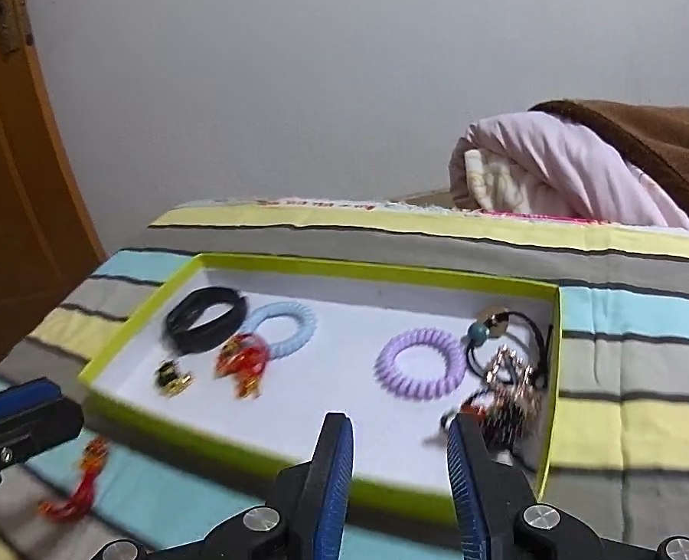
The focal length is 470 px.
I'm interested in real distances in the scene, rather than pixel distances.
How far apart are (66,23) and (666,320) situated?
4.749 feet

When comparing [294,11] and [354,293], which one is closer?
[354,293]

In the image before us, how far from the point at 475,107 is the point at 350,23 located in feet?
1.457

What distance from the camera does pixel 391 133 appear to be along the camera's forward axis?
1318 mm

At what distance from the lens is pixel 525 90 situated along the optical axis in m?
1.274

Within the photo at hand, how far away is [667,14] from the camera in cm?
113.0

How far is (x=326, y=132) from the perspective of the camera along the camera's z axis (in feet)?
4.244

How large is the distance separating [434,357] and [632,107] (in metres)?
0.559

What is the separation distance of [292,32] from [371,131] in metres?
0.367

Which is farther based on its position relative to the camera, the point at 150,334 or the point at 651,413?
the point at 150,334

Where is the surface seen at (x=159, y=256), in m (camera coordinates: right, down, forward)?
(-0.189, -0.026, 0.455)

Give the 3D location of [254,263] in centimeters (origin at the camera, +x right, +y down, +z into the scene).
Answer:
(-6.9, -1.3, 35.6)

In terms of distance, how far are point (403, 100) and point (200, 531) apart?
125.8cm

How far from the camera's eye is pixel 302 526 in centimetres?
7.7

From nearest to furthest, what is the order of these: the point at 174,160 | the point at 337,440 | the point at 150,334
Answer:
the point at 337,440, the point at 150,334, the point at 174,160

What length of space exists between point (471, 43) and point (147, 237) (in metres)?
1.088

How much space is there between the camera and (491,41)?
3.885ft

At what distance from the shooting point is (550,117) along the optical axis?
0.615 meters

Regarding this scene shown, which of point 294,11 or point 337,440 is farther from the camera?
point 294,11

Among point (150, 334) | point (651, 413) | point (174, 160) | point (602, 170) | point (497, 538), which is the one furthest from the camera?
point (174, 160)

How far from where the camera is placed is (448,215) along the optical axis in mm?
418

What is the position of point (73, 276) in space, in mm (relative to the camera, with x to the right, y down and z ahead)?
(-689, -18, 1054)

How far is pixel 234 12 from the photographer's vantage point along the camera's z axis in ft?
3.526
